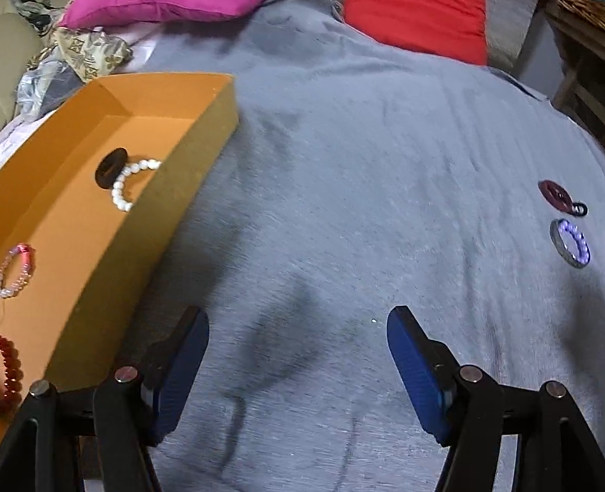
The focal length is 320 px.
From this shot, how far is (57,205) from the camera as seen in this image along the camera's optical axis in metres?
0.245

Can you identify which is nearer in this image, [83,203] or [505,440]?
[505,440]

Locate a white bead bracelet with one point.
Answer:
(130, 182)

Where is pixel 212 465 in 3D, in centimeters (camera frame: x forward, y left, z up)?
(14.7, 5.1, -12.8)

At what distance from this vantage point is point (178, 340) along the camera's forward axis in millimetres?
91

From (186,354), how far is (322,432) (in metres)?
0.116

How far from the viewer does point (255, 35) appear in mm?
451

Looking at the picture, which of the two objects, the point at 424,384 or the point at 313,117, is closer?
the point at 424,384

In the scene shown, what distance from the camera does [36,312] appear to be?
183mm

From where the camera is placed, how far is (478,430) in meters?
0.056

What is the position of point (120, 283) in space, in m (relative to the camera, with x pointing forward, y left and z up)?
(0.175, 0.114, -0.025)

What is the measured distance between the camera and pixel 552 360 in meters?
0.184

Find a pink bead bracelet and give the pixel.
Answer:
(15, 270)

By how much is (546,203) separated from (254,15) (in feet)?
1.782

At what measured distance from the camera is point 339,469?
152 mm

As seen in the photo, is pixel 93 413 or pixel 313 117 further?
pixel 313 117

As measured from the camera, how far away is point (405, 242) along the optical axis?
9.66 inches

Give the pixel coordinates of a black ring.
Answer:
[109,166]

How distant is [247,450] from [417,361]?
5.00 inches

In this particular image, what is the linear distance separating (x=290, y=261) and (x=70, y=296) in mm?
175
